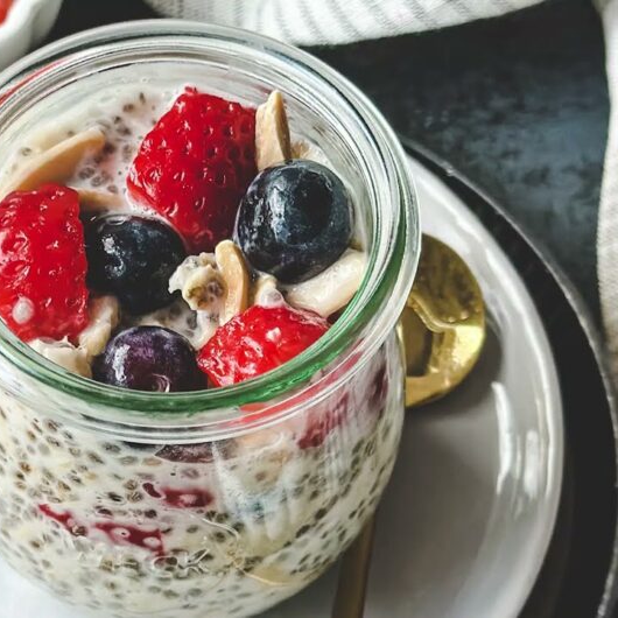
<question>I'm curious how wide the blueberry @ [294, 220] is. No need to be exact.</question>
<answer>2 centimeters</answer>
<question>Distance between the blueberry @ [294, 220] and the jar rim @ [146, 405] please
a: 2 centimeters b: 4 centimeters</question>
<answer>b</answer>
